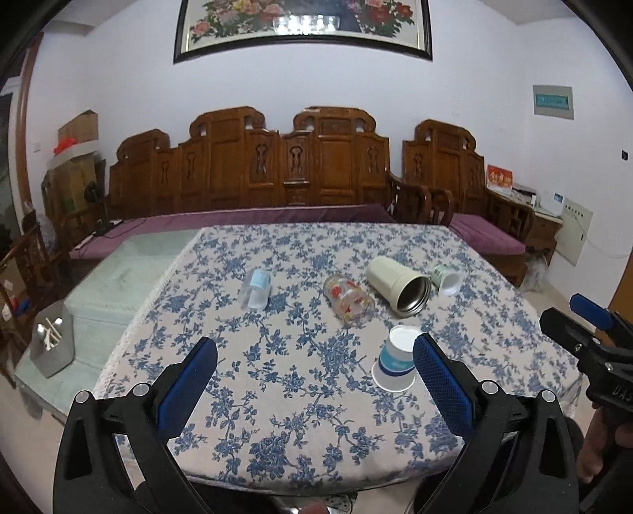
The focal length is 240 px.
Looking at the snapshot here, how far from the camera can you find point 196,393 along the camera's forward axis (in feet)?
0.268

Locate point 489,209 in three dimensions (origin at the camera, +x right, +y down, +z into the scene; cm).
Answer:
(126.6, -43.6, 141.4)

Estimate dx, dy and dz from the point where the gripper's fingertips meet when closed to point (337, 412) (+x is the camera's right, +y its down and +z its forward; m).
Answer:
(0.030, 0.162, 0.159)

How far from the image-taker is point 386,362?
1.002 feet

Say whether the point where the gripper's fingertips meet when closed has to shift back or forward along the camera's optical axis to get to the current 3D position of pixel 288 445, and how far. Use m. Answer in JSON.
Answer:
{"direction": "forward", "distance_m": 0.115}

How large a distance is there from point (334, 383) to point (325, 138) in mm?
1430

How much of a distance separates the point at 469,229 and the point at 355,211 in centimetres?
66.6

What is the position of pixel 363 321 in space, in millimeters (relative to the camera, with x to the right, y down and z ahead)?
(91, 100, 450)

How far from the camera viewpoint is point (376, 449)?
23.7 cm

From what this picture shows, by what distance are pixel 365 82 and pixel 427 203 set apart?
98.0 cm

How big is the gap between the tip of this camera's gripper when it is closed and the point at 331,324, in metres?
0.323

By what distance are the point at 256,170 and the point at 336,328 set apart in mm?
1287

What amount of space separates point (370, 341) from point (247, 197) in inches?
51.65

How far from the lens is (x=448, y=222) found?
1001 millimetres

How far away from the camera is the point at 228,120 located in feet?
4.205

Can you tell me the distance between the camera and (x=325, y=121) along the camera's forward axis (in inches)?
52.27

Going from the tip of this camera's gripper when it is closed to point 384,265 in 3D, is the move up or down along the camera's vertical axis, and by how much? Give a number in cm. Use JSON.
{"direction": "up", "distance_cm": 4.2}

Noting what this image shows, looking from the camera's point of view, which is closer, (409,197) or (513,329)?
(513,329)

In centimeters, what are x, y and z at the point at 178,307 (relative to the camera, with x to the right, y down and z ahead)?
(-30.0, 8.3, 46.5)

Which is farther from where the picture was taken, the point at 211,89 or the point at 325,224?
the point at 211,89

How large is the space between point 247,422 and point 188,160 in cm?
162.5

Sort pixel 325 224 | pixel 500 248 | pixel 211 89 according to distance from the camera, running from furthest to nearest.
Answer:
pixel 211 89 > pixel 500 248 > pixel 325 224

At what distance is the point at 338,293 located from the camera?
17.43 inches

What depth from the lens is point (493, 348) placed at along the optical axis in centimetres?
36.4

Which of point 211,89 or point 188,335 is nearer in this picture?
point 188,335

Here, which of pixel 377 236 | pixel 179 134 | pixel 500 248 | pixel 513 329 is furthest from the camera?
pixel 179 134

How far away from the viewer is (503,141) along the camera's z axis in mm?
1334
